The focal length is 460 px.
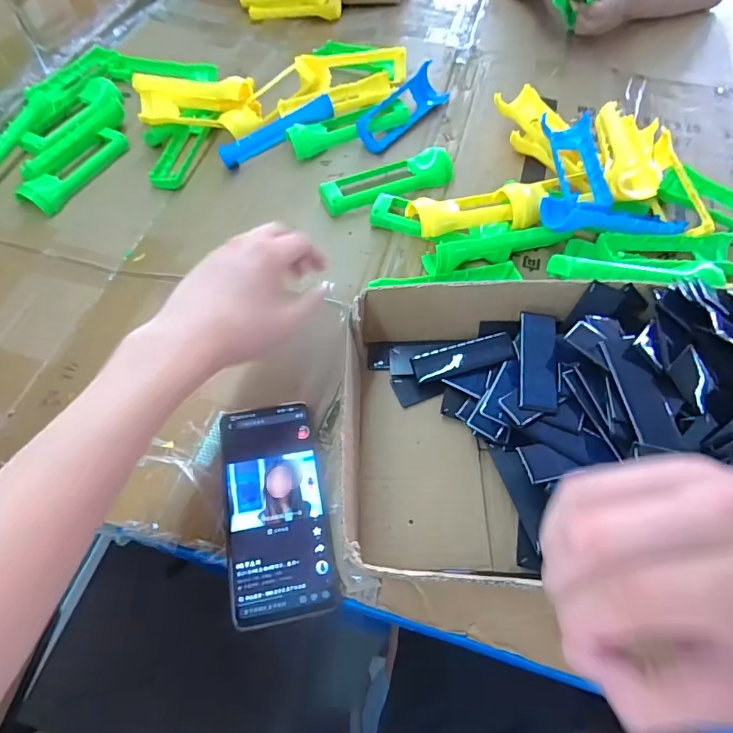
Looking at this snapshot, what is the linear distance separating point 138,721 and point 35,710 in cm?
20.4

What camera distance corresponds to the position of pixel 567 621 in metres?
0.168

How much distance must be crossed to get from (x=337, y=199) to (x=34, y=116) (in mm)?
469

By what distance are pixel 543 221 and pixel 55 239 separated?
0.567 metres

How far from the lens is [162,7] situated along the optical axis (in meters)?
0.849

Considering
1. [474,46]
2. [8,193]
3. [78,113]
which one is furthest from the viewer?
[474,46]

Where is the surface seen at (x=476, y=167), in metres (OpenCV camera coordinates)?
(0.139, -0.253, 0.589)

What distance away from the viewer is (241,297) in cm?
30.3

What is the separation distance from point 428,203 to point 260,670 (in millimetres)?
1049

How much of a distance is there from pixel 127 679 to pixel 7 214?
990mm

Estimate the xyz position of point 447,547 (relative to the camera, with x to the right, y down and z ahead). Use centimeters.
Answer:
(6.1, 13.7, 35.1)

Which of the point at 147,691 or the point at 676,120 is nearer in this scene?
the point at 676,120

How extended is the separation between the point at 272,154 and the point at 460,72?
0.316 metres

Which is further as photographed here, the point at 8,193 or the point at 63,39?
the point at 63,39

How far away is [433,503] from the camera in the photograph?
0.367 m

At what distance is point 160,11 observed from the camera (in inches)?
32.79

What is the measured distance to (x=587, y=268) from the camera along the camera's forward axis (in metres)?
0.413

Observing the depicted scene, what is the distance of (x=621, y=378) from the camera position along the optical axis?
342 mm

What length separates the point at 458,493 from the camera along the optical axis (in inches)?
14.51

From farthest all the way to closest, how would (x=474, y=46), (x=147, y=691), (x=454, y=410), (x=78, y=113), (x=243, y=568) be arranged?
(x=147, y=691)
(x=474, y=46)
(x=78, y=113)
(x=454, y=410)
(x=243, y=568)

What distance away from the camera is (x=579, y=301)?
399 mm

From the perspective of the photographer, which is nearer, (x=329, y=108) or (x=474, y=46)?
(x=329, y=108)

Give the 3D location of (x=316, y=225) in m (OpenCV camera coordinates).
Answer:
(-0.057, -0.160, 0.527)
